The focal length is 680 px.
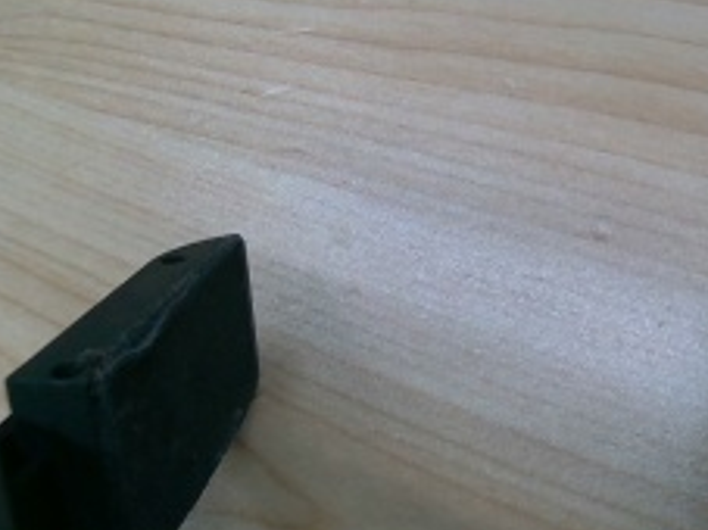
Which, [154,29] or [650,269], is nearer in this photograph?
[650,269]

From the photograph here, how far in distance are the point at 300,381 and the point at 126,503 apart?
3.9 cm

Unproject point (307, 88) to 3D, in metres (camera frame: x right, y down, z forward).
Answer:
(-0.008, -0.033, 0.128)

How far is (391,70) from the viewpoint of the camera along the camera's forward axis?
0.127 metres

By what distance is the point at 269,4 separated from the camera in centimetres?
13.9

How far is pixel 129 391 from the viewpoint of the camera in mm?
67

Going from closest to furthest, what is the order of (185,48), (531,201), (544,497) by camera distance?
(544,497) → (531,201) → (185,48)

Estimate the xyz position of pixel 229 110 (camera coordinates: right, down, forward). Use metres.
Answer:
(-0.022, -0.028, 0.128)

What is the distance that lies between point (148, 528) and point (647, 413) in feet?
0.216

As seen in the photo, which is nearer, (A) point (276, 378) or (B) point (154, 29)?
(A) point (276, 378)

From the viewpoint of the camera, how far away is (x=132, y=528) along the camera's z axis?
2.67 inches

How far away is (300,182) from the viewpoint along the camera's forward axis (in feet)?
0.391

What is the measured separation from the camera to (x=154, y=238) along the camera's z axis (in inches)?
4.66

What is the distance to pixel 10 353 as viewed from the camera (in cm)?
11.3

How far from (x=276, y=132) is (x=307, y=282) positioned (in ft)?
0.100

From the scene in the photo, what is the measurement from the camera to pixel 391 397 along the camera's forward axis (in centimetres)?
10.0

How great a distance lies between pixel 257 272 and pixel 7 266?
4.0cm

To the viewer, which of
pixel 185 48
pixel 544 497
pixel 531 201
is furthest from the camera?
pixel 185 48

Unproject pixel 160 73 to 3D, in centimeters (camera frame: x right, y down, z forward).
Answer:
(-3.5, -3.6, 13.5)

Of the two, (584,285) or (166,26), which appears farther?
(166,26)

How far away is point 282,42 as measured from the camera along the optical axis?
5.27 inches

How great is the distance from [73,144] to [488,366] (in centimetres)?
8.3

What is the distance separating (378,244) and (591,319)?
0.036 metres
